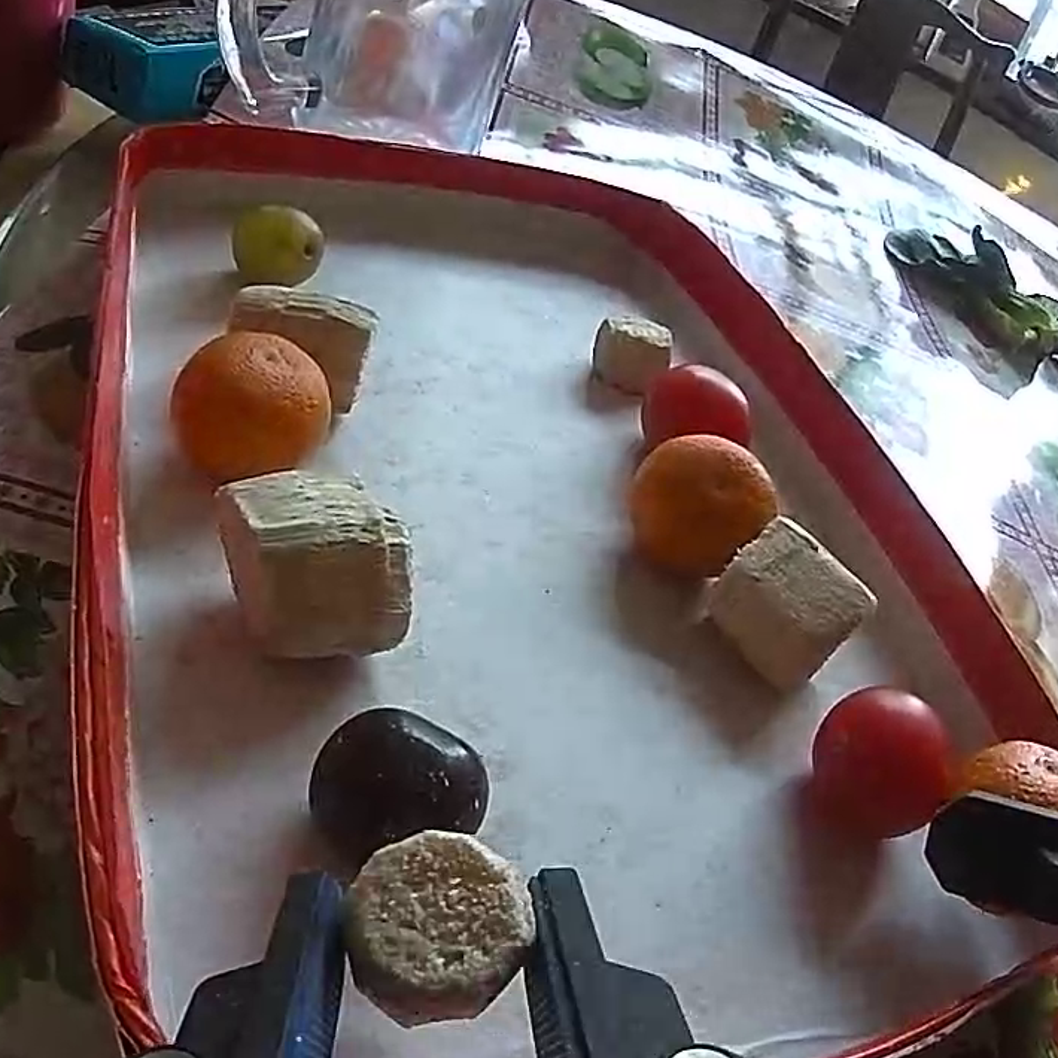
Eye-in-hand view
(1) The grainy beige puck seen at <438, 923> width?
[a] 22 millimetres
[b] 5 millimetres
[c] 10 millimetres
Solution: [a] 22 millimetres
(2) distance the grainy beige puck seen at <438, 923> and the small blue box seen at <148, 63>
[a] 366 millimetres
[b] 168 millimetres
[c] 77 millimetres
[d] 35 millimetres
Solution: [a] 366 millimetres
(3) If I'm looking through this camera, how far away is the small blue box?
[a] 175 millimetres
[b] 56 millimetres
[c] 99 millimetres
[d] 310 millimetres
Solution: [d] 310 millimetres
